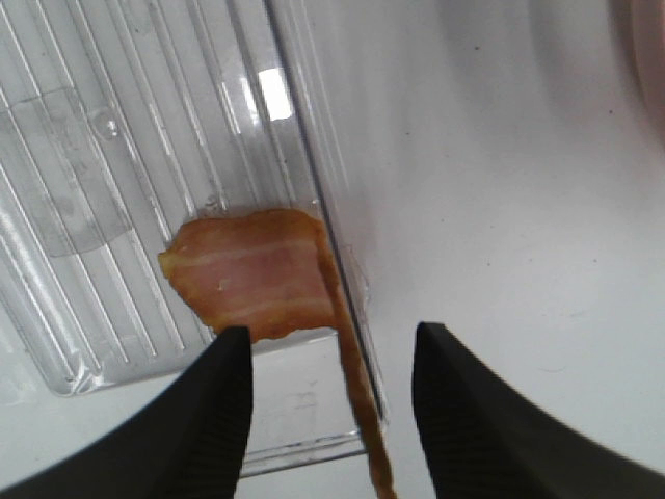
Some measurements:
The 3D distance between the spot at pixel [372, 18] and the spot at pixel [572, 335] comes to 13.3 cm.
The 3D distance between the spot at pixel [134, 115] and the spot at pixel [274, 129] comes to 4.4 cm.
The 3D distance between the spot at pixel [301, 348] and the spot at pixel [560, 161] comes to 11.1 cm.
